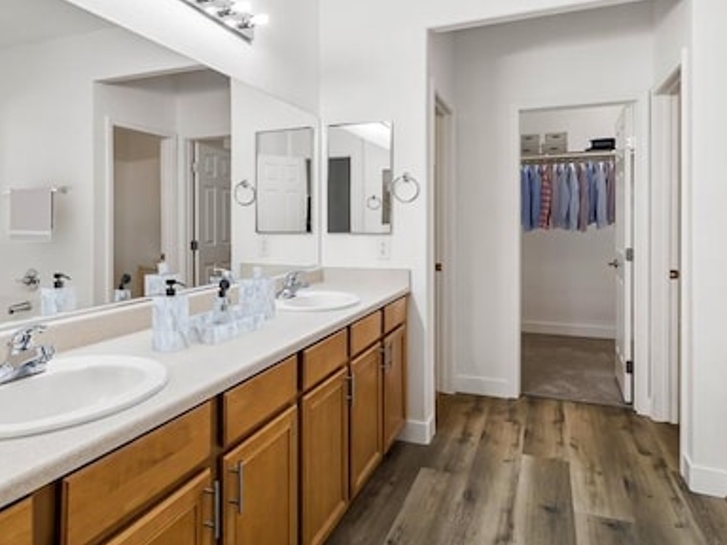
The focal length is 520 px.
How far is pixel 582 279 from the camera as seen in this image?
5.48 meters

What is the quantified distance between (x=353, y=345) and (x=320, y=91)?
5.38 feet

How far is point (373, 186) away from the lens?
293 cm

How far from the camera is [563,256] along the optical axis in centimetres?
551

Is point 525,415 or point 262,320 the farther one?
point 525,415

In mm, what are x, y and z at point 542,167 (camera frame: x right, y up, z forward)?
(1693, 1037, 5142)

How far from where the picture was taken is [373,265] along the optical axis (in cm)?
299

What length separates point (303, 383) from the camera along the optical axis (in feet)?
5.63

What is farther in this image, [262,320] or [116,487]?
[262,320]

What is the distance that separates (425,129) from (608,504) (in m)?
1.92

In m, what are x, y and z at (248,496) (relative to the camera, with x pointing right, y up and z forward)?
(-0.30, -0.57, 1.40)

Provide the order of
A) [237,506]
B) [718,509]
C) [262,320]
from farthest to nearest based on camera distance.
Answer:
1. [718,509]
2. [262,320]
3. [237,506]

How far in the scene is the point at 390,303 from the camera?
260 centimetres

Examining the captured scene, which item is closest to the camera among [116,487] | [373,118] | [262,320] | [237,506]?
[116,487]

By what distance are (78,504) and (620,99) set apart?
352 centimetres

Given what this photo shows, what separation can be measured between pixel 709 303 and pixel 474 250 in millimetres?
1455

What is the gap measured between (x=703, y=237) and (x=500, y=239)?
1302 mm

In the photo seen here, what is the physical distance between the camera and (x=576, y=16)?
3.36m

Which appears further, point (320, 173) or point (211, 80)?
point (320, 173)

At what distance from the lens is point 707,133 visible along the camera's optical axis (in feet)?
7.95

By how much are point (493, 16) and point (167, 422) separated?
100 inches

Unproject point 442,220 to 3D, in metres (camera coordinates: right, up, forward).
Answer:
(0.52, 0.37, 3.60)

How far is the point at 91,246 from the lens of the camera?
160cm
